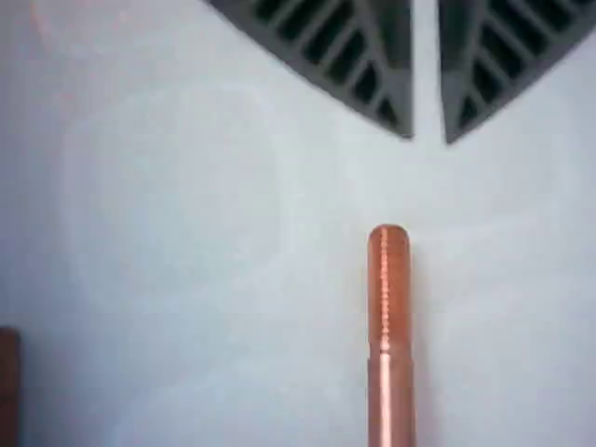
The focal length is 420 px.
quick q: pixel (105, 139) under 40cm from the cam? yes
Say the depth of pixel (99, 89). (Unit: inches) 7.0in
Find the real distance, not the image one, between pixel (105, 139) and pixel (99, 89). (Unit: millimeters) 20mm
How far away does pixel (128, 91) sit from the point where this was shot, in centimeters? 17.6cm
